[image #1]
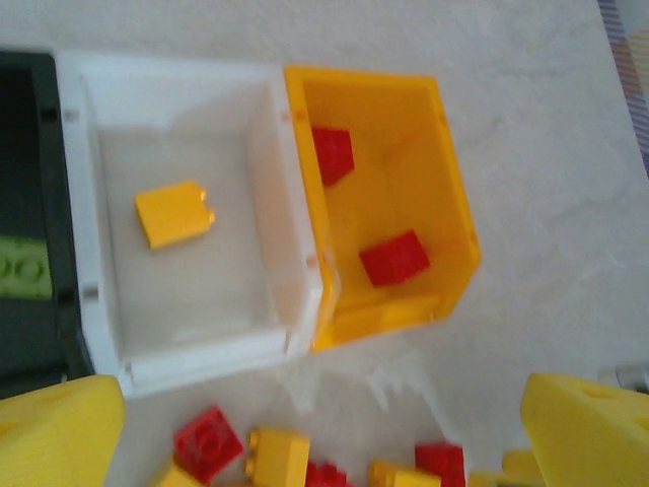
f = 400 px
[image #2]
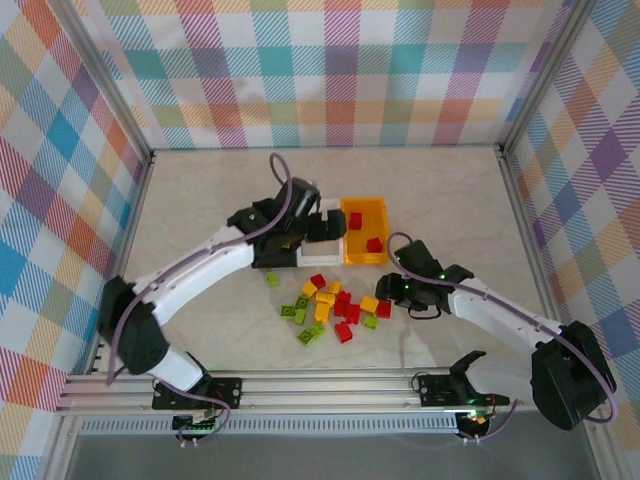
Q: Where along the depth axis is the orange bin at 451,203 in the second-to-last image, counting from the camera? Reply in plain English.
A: The picture puts the orange bin at 451,203 in the second-to-last image at a depth of 282 mm.
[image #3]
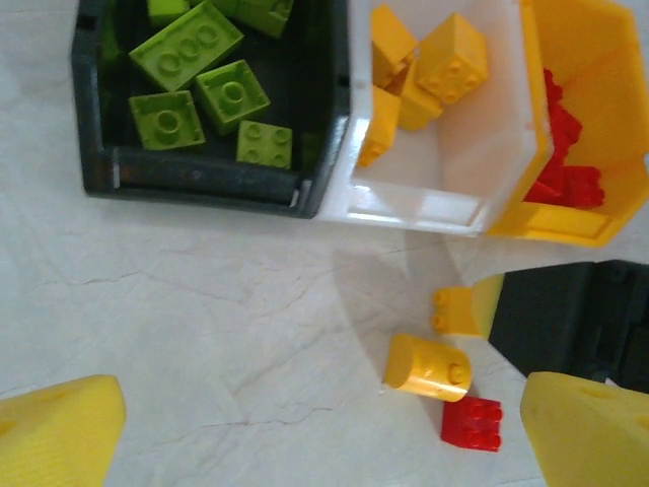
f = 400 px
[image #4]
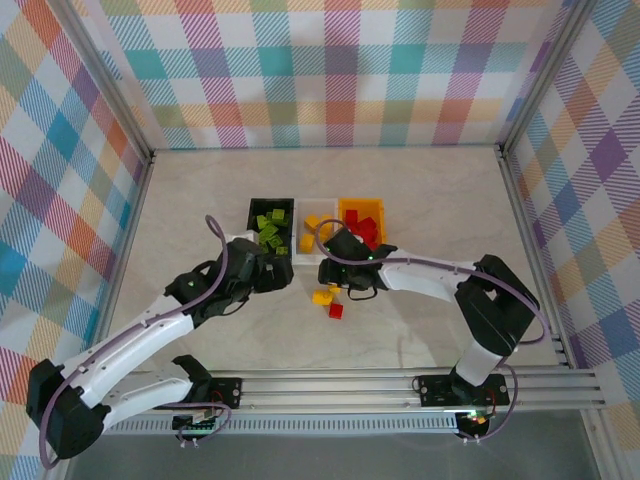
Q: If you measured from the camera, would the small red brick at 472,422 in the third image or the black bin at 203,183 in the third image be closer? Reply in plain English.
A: Of the small red brick at 472,422 in the third image and the black bin at 203,183 in the third image, the lower depth value goes to the black bin.
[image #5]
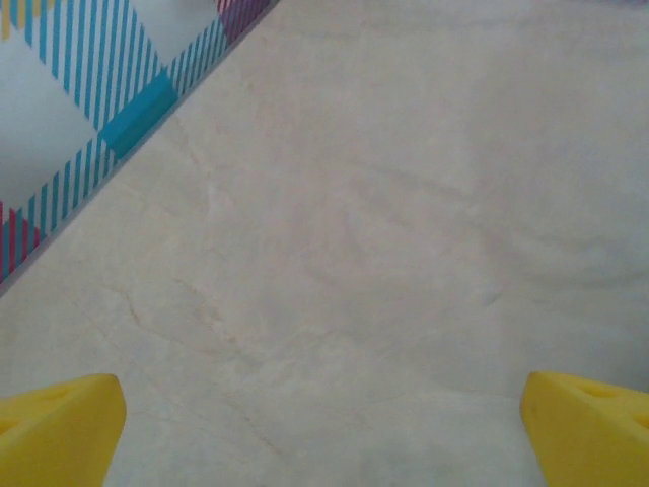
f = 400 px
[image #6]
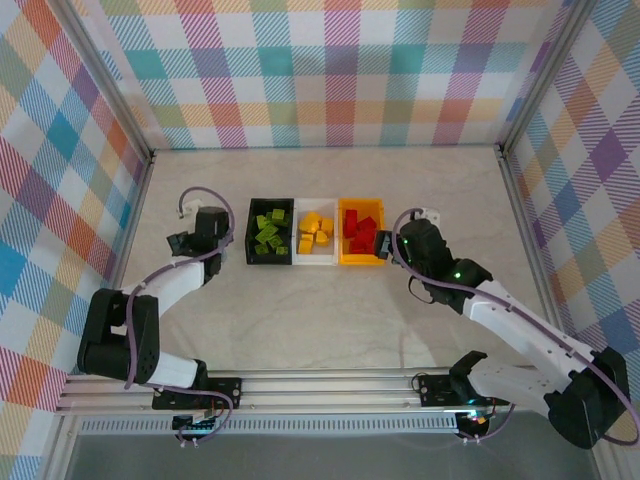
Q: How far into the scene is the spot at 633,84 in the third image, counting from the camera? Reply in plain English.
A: The z-distance from the camera to the spot at 633,84 in the third image is 293 mm.
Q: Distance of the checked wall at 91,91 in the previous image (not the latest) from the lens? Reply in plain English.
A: Judging by eye, the checked wall at 91,91 in the previous image (not the latest) is 311 mm from the camera.
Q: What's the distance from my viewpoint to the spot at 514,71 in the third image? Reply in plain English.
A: The camera depth at the spot at 514,71 in the third image is 245 mm.
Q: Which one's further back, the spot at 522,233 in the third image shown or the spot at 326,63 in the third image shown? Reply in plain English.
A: Looking at the spot at 522,233 in the third image shown and the spot at 326,63 in the third image shown, the one further back is the spot at 522,233 in the third image shown.
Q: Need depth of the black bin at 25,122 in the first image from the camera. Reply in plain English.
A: The black bin at 25,122 in the first image lies at roughly 236 mm from the camera.
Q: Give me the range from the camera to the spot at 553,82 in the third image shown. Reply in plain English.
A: Seen from the camera, the spot at 553,82 in the third image shown lies at a depth of 338 mm.
